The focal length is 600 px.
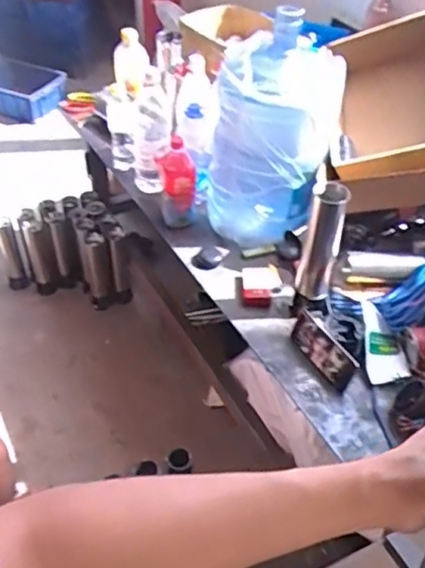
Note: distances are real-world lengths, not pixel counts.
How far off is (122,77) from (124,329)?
80.1 centimetres

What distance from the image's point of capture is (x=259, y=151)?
1.28 m

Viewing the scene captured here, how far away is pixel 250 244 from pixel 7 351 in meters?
0.96

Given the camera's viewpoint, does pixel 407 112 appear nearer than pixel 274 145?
No

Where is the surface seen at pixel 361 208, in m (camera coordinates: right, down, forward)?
(0.301, -0.153, 1.238)

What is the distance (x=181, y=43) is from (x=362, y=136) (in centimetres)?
61.8

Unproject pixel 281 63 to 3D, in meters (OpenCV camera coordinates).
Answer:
(0.140, -0.448, 1.232)

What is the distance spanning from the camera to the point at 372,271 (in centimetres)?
124.9

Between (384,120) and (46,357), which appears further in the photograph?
(46,357)

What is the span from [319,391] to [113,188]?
148.5cm

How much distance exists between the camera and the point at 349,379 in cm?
110.9

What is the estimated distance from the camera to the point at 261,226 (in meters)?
1.37

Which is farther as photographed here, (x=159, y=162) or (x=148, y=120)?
(x=148, y=120)

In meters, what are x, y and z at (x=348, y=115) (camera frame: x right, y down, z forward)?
(0.326, -0.402, 1.457)

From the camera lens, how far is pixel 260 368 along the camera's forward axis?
1.62 metres

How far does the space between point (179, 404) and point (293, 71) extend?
1.10m

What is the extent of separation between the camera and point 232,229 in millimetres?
1387

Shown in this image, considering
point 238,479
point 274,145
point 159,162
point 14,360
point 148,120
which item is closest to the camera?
point 238,479

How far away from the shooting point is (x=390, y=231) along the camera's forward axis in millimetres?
1400

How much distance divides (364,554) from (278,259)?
29.78 inches

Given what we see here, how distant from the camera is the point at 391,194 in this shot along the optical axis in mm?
1215

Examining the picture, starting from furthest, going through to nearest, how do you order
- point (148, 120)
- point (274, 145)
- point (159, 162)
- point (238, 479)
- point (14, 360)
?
point (14, 360) → point (148, 120) → point (159, 162) → point (274, 145) → point (238, 479)

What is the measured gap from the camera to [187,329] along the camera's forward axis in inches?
79.16
